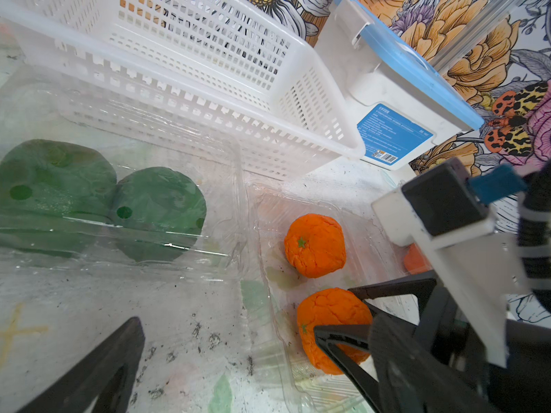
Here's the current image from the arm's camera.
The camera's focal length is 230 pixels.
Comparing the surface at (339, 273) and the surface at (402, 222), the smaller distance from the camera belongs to the surface at (402, 222).
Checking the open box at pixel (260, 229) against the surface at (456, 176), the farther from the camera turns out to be the open box at pixel (260, 229).
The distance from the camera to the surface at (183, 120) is 7.9 inches.
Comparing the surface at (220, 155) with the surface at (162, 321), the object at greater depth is the surface at (220, 155).
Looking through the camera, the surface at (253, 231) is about 10.1 inches away.
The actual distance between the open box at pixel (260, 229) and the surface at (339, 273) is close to 4.6 inches.
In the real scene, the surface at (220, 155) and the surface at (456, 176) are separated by 8.9 inches, point to point.
